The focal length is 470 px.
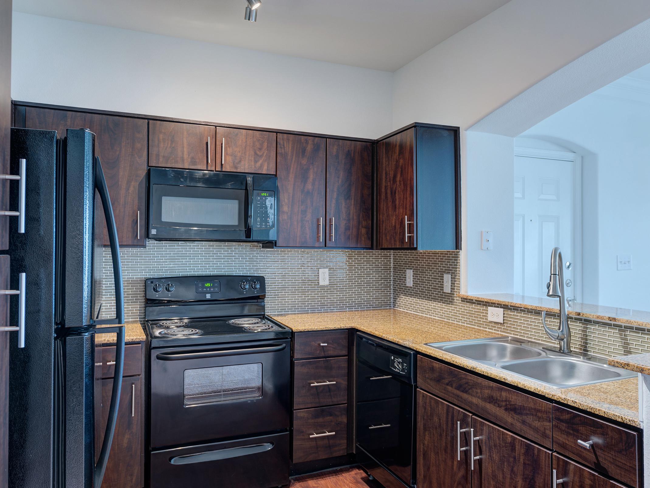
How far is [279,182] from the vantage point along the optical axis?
296cm

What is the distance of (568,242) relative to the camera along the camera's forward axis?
3.53 m

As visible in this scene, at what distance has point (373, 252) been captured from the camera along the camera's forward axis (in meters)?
3.52

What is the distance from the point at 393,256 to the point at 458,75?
137 centimetres

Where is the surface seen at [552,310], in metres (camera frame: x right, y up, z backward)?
(1.04, -0.31, -2.15)

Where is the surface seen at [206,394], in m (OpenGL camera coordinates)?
(-0.62, -0.78, -2.49)

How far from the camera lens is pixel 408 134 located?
9.09 feet

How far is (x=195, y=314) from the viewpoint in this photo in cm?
297

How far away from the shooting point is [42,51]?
273cm

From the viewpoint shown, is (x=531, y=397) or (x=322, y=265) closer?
(x=531, y=397)

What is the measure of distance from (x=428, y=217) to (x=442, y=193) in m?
0.18

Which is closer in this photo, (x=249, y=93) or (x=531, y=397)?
(x=531, y=397)

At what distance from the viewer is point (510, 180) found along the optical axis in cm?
288

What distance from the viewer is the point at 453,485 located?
195 cm

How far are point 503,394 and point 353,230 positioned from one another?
65.3 inches

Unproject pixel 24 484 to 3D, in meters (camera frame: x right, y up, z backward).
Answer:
(-0.73, -0.58, -1.17)

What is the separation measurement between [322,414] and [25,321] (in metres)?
1.93

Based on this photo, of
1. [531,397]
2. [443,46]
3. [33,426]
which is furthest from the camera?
[443,46]

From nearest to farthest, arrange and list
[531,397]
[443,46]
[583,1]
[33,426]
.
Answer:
[33,426] → [531,397] → [583,1] → [443,46]

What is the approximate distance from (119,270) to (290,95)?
2127 millimetres

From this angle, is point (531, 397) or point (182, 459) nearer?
point (531, 397)

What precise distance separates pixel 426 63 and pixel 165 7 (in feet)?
5.37

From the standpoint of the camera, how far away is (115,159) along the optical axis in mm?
2623
